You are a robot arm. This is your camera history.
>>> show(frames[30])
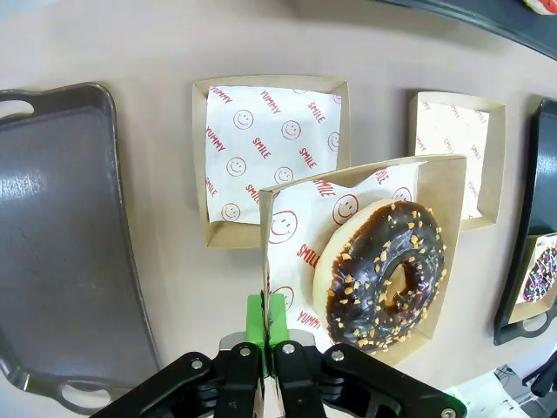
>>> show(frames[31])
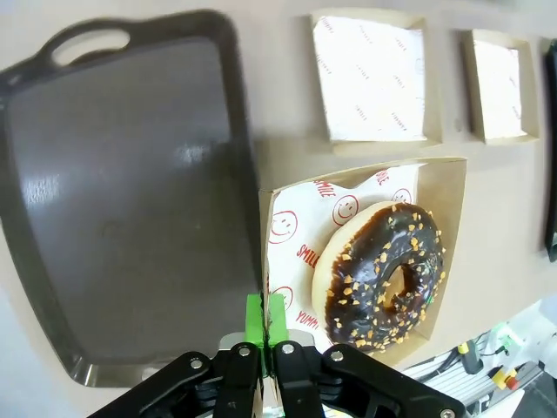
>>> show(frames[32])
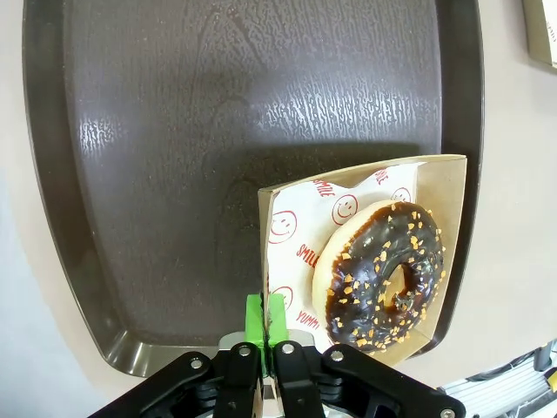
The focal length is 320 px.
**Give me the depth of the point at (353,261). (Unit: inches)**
6.0 in

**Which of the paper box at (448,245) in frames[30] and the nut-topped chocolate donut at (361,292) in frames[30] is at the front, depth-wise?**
the nut-topped chocolate donut

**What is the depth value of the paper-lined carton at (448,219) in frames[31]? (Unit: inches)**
7.2 in

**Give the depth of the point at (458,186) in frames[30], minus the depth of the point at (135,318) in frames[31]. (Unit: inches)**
-5.9 in

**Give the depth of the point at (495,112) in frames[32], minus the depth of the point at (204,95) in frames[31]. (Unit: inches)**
-3.3 in

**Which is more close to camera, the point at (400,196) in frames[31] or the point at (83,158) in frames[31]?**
the point at (400,196) in frames[31]

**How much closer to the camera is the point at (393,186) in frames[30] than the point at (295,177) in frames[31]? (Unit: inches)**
6.1 in

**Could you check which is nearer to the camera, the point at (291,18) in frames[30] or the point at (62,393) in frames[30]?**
the point at (291,18) in frames[30]

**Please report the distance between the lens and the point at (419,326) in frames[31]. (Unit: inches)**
8.0 in

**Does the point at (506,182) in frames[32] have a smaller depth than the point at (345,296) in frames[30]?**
no

